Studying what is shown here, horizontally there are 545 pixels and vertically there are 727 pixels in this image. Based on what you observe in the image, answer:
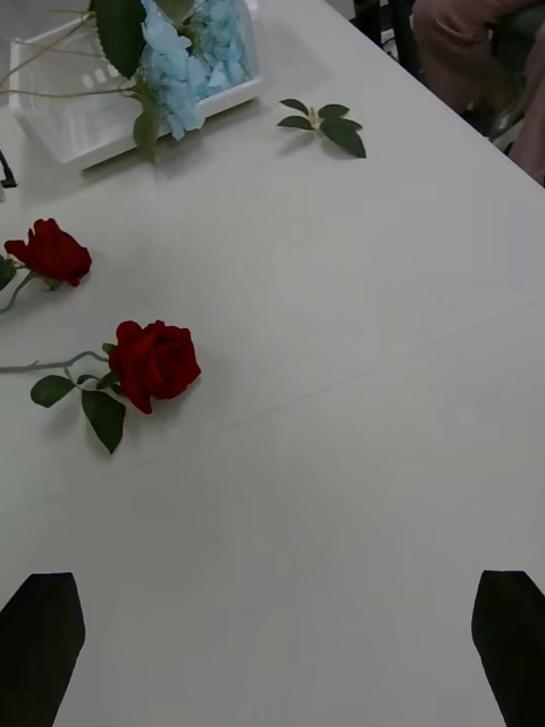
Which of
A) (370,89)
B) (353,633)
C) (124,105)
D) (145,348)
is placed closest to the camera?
(353,633)

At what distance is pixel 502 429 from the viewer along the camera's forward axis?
0.355 metres

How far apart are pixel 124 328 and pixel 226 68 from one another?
0.518 m

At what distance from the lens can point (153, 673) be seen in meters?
0.322

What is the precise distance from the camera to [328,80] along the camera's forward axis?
2.235 feet

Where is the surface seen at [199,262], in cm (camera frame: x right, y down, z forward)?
(-8.1, -12.2, 53.5)

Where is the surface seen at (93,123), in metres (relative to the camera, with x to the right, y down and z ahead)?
(-0.298, -0.417, 0.761)

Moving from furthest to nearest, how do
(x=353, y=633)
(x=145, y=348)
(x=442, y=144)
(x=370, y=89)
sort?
(x=370, y=89) > (x=442, y=144) > (x=145, y=348) > (x=353, y=633)

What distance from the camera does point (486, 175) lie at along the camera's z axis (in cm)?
50.3

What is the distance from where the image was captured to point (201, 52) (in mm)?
689

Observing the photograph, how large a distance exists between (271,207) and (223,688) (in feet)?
1.617

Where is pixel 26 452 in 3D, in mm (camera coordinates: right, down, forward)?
(-244, 89, 450)

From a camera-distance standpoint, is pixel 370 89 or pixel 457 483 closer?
pixel 457 483

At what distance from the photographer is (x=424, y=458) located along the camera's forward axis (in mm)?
358

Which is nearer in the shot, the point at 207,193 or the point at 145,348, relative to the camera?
the point at 145,348

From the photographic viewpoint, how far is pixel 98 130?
747 millimetres

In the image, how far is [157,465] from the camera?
16.09 inches

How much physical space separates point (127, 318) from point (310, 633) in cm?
36.9

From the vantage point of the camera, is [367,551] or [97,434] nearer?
[367,551]

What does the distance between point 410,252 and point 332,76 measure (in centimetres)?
39.6

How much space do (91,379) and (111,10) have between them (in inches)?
18.02

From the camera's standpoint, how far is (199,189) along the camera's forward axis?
0.611 meters

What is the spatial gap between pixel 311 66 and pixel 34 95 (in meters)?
0.433
